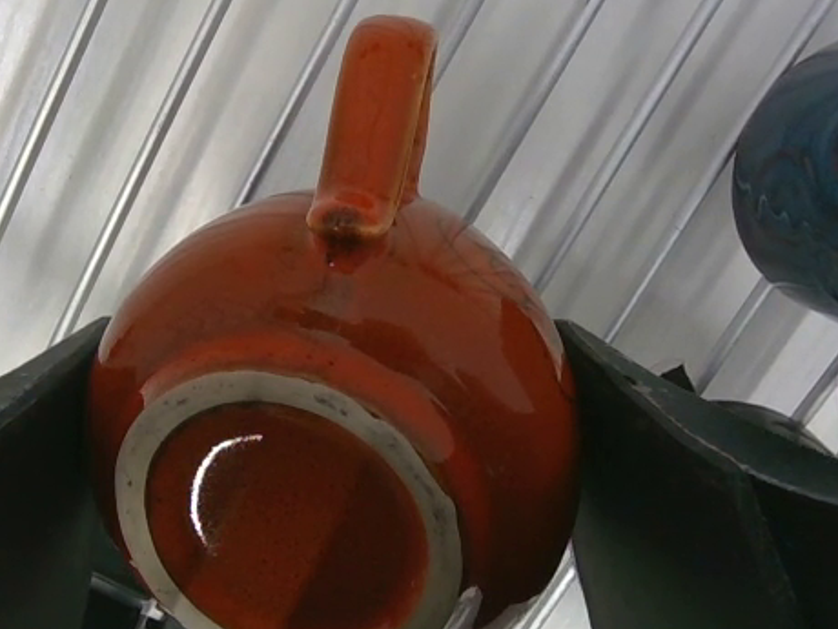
**Question:** To reach the dark blue mug seen at <837, 161> from the image centre, should the gripper move towards or away from the image's right edge?
**Answer:** Towards

**Question:** If a finger tracing straight across the picture must touch the brown mug seen at <334, 392> before the dark blue mug seen at <837, 161>, does it start from the right or left?
**Answer:** Left

**Question:** If you scatter-plot the objects' pixel coordinates on matplotlib's default y-up axes without inverting them, which of the brown mug seen at <334, 392> or the dark blue mug seen at <837, 161> is plotted lower?
**Answer:** The dark blue mug

**Question:** If two balls were rolled at equal speed straight from the camera, one to the brown mug seen at <334, 392> and one to the dark blue mug seen at <837, 161>, which object would be hit later, the brown mug seen at <334, 392> or the dark blue mug seen at <837, 161>?
**Answer:** The dark blue mug

**Question:** If fog creeps into the image from the bottom edge, which of the brown mug seen at <334, 392> or the dark blue mug seen at <837, 161> is swallowed first?
**Answer:** The brown mug

